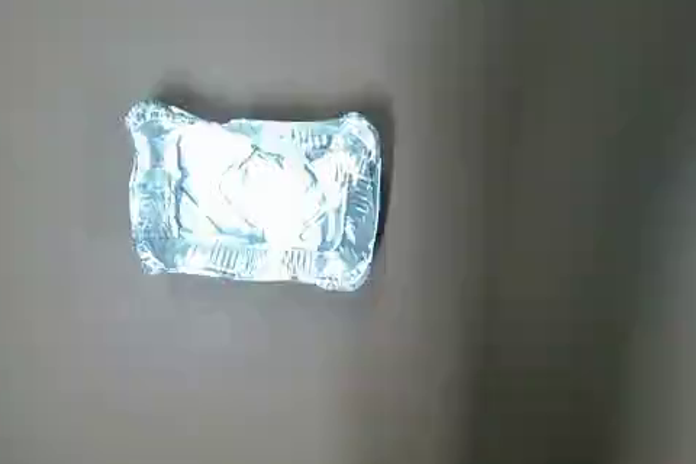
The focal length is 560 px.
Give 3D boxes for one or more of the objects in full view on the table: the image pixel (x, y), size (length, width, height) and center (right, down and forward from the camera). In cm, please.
- aluminum foil tray: [241, 199]; [22.2, 15.3, 4.5]; [-8.6, -3.3, 52.9] cm

